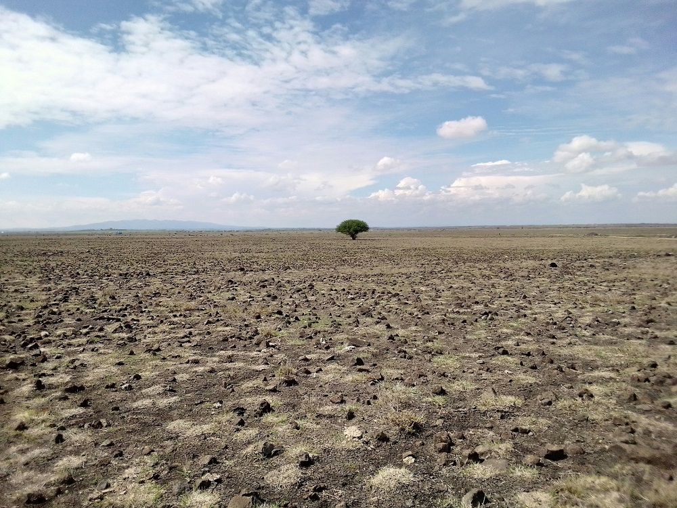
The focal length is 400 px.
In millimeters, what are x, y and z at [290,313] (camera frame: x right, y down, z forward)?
(-1700, 2104, 14188)

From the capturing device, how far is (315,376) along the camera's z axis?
8117 mm

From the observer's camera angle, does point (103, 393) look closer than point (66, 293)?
Yes

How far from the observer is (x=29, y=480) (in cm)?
469

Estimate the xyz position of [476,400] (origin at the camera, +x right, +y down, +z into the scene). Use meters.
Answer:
(2.33, 2.48, 6.83)

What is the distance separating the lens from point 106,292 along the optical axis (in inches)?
742

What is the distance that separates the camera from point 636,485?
14.4 ft

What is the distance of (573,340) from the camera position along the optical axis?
10.5m

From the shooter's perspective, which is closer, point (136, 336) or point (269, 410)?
point (269, 410)

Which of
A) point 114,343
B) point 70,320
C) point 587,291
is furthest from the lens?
point 587,291

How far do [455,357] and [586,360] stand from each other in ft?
9.12

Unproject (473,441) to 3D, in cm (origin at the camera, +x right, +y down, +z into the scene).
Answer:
(183, 254, 549)

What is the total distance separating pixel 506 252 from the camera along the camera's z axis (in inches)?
1945

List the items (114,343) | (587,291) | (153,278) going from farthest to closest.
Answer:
(153,278)
(587,291)
(114,343)

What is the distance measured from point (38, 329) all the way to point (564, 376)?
13777 mm

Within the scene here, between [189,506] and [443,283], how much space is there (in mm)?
19072

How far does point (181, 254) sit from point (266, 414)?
45.4 meters

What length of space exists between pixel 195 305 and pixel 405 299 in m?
8.46

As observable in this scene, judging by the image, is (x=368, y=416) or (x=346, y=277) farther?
(x=346, y=277)

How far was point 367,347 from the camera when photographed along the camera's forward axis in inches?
401

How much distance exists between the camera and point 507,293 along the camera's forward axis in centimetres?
1819

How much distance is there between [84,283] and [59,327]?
11409 millimetres

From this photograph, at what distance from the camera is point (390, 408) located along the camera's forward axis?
6.52 metres
